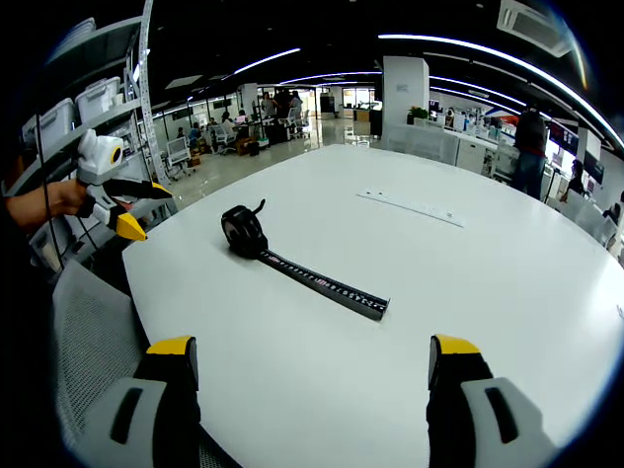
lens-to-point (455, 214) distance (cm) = 45
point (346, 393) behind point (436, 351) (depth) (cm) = 10
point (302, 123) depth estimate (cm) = 533
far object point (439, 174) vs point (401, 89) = point (401, 89)
